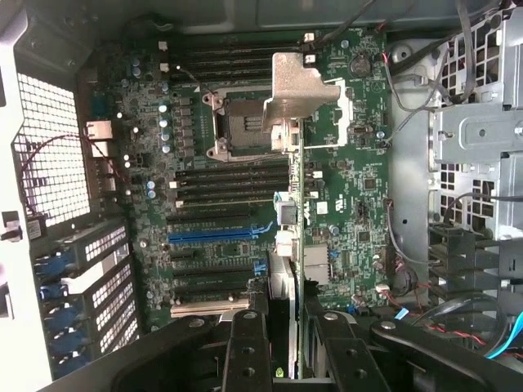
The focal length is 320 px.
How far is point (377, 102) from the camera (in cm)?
33.9
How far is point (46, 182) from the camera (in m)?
0.24
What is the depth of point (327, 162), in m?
0.35
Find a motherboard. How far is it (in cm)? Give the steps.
Location: (207, 179)
Opposite edges: (125, 186), (387, 166)
Size in pixels = √((387 − 125)² + (186 − 166)²) = 263 px
Real size ≈ 28.1 cm
Distance = focal length × real size ÷ size in pixels = 320 × 28.1 ÷ 263 = 34.2 cm
